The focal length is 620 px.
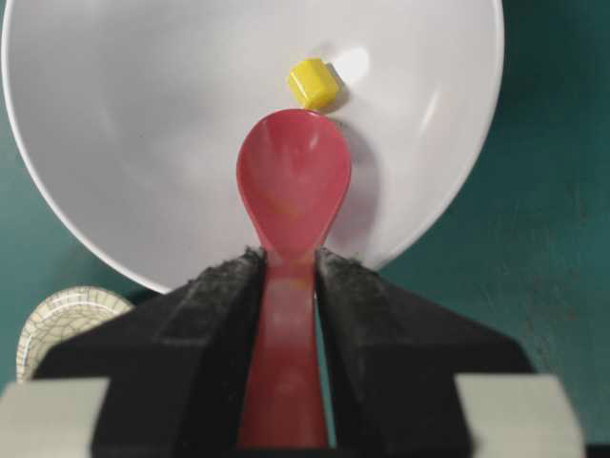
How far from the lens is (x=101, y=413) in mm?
74

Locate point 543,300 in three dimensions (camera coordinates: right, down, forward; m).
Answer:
(0.094, 0.024, 0.239)

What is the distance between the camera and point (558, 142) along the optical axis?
23.4 centimetres

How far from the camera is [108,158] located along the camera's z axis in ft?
0.684

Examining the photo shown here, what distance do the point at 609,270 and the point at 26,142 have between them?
0.211 m

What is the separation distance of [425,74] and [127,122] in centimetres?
10.4

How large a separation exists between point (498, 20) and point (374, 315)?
112 millimetres

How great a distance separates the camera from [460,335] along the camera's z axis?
87 mm

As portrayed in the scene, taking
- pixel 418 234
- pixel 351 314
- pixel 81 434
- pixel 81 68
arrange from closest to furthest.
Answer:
pixel 81 434 → pixel 351 314 → pixel 418 234 → pixel 81 68

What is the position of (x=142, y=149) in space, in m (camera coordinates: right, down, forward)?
(-0.056, -0.031, 0.219)

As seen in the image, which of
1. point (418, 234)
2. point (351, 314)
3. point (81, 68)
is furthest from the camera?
point (81, 68)

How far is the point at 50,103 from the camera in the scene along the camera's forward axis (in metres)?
0.198

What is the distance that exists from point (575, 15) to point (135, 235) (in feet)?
0.582

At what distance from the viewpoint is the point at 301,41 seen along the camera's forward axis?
0.748 ft

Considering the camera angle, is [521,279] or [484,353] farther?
[521,279]

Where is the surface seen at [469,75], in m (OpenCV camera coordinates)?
(0.049, -0.048, 0.182)

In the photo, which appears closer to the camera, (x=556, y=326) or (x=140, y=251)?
(x=140, y=251)

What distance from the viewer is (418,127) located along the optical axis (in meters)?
0.203

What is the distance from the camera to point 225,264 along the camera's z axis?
0.433 feet

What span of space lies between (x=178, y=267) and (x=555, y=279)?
0.143 m

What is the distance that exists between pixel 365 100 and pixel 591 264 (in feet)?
0.350

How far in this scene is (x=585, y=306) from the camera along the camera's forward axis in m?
0.237
